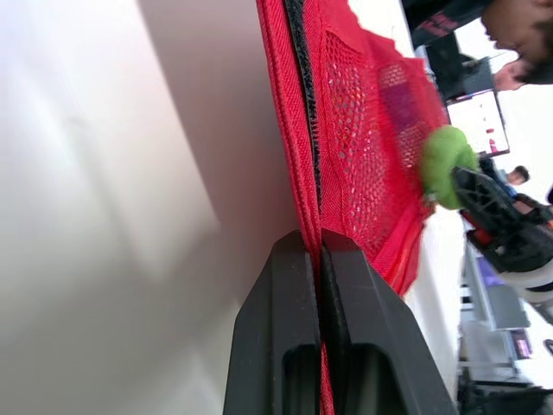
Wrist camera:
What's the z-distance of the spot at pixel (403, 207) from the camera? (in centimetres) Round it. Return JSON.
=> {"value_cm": 21}
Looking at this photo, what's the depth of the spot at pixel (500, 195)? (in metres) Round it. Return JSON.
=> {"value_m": 0.26}
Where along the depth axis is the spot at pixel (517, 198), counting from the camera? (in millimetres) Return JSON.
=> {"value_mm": 275}
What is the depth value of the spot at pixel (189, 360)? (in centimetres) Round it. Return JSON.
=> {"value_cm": 8}
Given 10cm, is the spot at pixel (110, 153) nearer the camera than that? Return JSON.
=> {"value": true}
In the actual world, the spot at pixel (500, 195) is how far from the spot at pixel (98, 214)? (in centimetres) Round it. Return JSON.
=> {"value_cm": 28}
